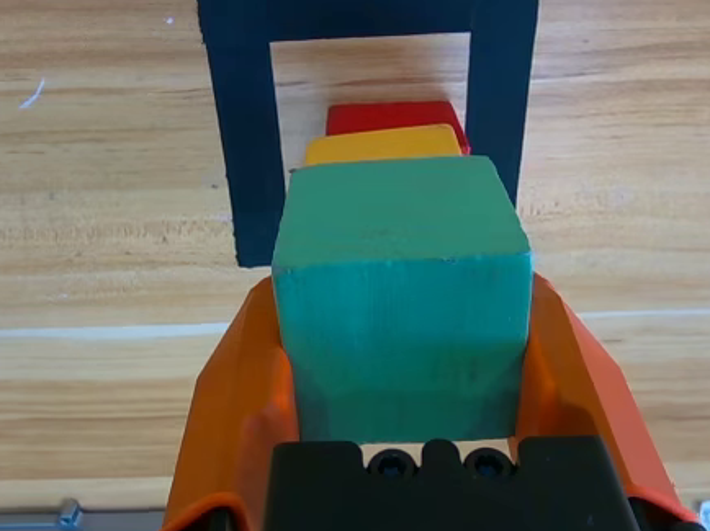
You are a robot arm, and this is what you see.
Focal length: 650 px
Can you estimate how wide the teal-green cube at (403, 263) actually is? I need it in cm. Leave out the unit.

4.2

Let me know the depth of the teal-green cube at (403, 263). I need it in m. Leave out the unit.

0.104

